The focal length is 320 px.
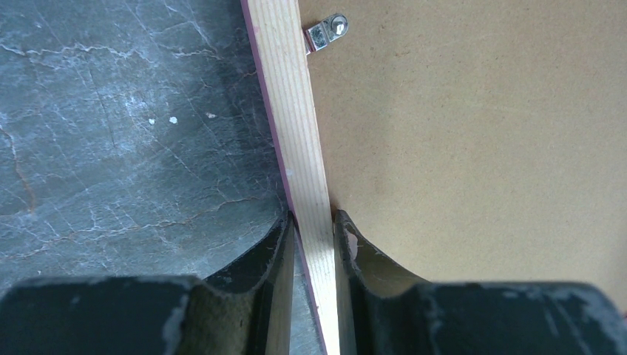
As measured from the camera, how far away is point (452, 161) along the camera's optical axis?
6.51 inches

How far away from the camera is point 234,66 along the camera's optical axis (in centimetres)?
11.8

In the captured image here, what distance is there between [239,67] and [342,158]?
0.191 feet

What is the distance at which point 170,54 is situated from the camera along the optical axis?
110 mm

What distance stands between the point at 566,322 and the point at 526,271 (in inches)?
9.21

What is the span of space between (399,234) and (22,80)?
16.7 centimetres

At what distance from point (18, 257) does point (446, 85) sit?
191 mm

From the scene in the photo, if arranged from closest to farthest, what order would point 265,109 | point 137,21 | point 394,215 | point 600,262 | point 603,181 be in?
point 137,21 → point 265,109 → point 394,215 → point 603,181 → point 600,262

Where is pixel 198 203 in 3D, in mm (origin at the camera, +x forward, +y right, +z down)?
(137, -52, 10)

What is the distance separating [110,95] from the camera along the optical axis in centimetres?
11.0

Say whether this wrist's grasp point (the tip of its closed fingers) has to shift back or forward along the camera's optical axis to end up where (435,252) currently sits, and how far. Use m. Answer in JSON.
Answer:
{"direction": "forward", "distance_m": 0.036}

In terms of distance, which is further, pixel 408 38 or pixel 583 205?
pixel 583 205

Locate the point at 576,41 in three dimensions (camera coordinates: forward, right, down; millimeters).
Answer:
(154, 125, -67)

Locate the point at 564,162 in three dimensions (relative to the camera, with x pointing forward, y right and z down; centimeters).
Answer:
(19.0, 14.8, -1.0)

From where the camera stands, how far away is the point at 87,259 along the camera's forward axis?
13.3cm

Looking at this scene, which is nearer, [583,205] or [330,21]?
[330,21]

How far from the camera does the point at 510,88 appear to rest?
15.5 centimetres

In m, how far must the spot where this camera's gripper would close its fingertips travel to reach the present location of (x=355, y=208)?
0.02

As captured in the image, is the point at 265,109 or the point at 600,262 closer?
the point at 265,109

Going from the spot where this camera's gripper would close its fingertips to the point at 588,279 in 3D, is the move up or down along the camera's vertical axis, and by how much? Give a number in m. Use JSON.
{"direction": "down", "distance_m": 0.063}

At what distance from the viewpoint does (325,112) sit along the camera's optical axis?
0.13 m

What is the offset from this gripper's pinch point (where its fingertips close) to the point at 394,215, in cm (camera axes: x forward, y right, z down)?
(1.8, 4.2, 0.1)

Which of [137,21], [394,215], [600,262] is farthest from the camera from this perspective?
[600,262]

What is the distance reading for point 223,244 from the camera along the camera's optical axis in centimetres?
15.0

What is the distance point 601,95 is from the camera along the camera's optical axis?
0.567 feet

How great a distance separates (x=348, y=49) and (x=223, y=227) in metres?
0.09

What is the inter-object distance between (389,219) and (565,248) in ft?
0.52
